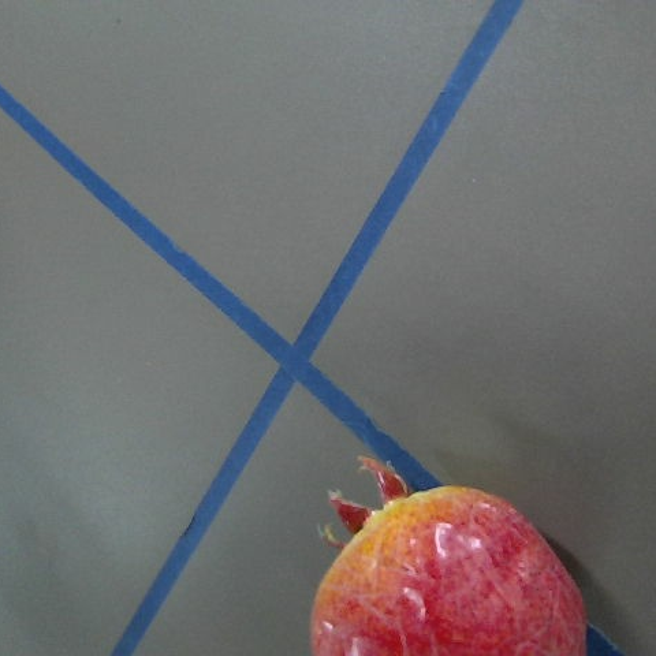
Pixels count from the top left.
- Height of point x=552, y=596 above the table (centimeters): 3.7
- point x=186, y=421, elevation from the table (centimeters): 0.0
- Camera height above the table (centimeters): 21.4
